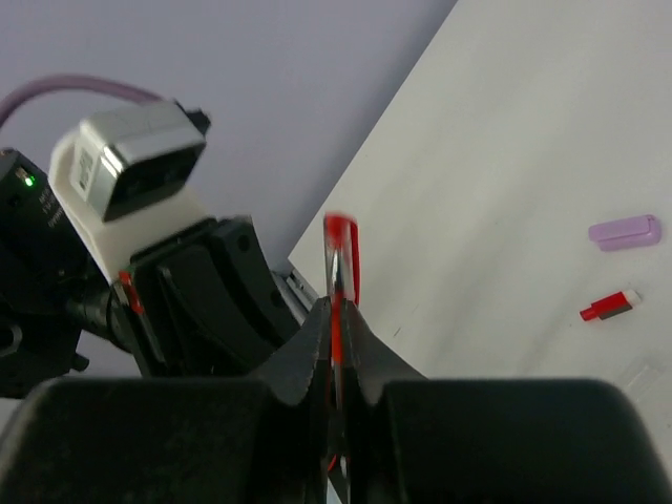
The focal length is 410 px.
Input: Is it the case that the point at column 427, row 165 lies farther from the camera than the point at column 285, row 252? (Y/N)
Output: N
Input: How far away from the viewer does the point at column 0, row 154 sit in inches? Digits only.
Output: 7.6
Input: How far apart are the point at column 20, row 29 and the point at column 351, row 339 in real space, point to point in inches? Digits only.
Output: 22.5
Input: Measure how far the point at column 285, row 252 and the point at column 513, row 309 are from each other. In inches, please. Digits only.
Output: 17.1
Input: How far back from the lens is the point at column 513, row 309 in inches? Digits only.
Output: 14.7
Input: Distance from camera to the point at column 20, row 29: does it exceed 10 inches? (Y/N)
Output: Y
Input: Range to the point at column 351, row 339 in inches? Digits only.
Output: 4.0
